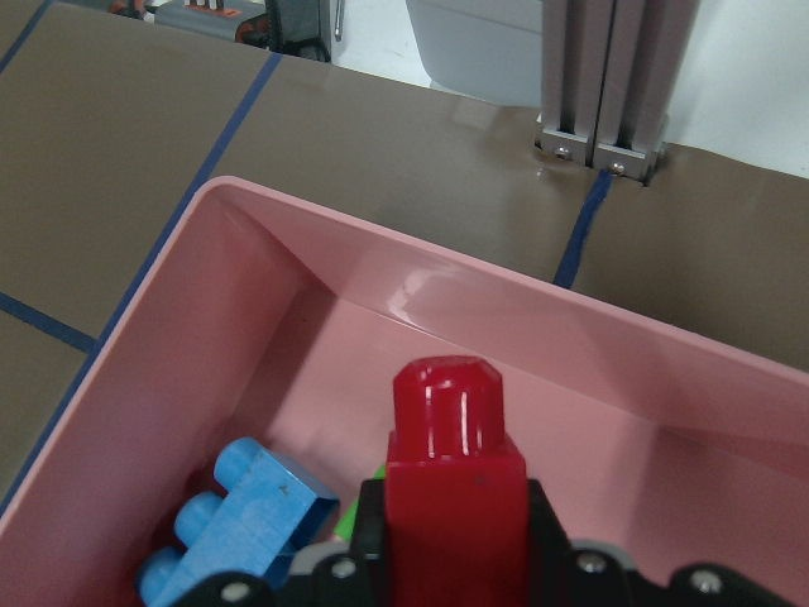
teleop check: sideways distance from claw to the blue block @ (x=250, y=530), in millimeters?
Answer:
85 millimeters to the left
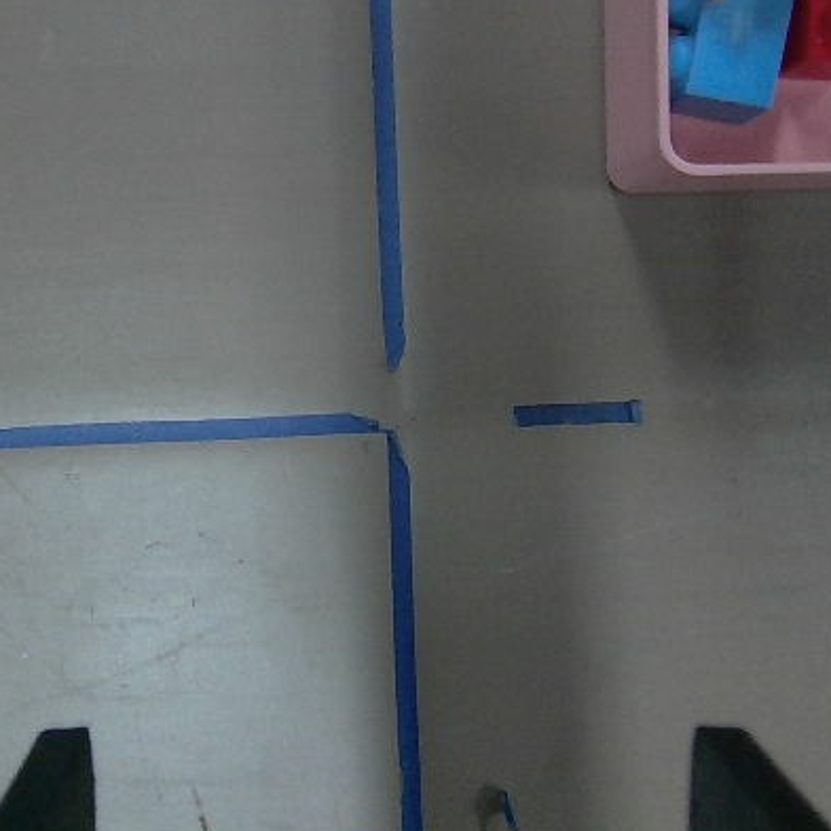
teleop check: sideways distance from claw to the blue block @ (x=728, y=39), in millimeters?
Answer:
161 millimeters to the right
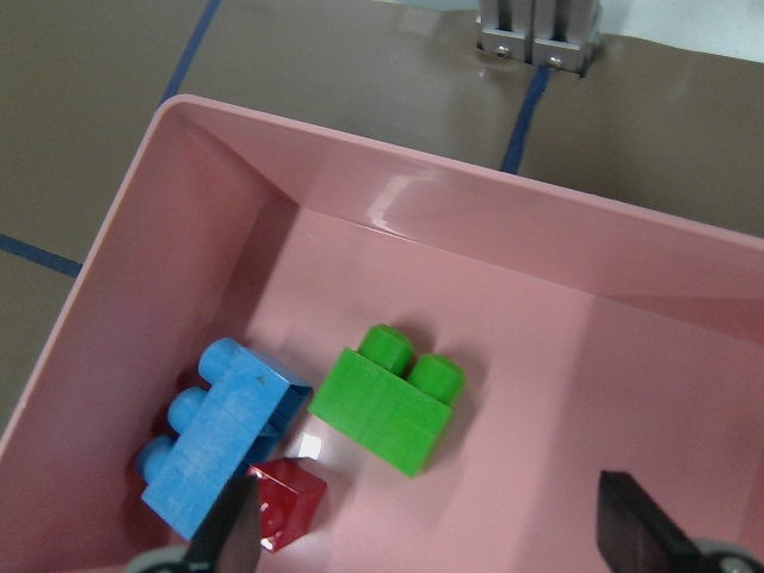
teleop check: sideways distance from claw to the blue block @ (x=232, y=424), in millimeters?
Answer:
92 millimeters to the left
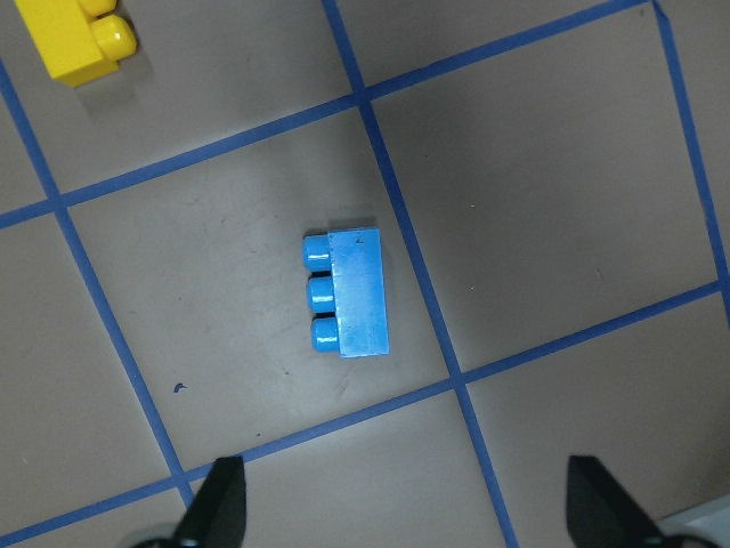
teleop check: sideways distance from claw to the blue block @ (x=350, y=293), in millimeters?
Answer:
27 millimeters to the left
